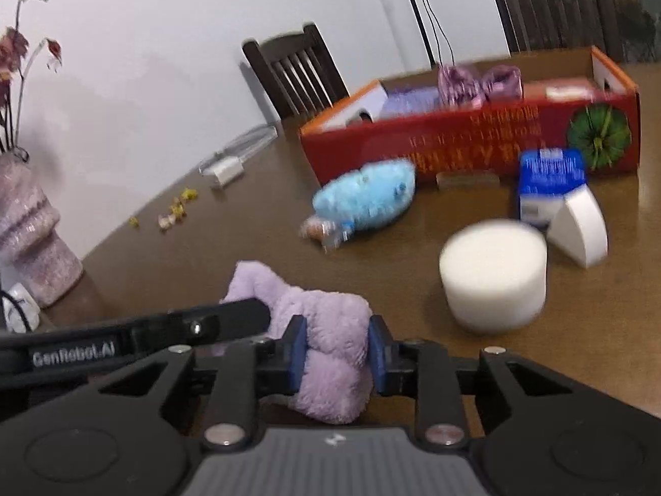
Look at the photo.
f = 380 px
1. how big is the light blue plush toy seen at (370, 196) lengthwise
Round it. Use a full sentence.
The overall length of the light blue plush toy seen at (370, 196) works out to 9 cm.
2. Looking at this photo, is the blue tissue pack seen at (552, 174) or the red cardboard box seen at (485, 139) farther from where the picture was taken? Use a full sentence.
Measured from the camera, the farther of the blue tissue pack seen at (552, 174) and the red cardboard box seen at (485, 139) is the red cardboard box.
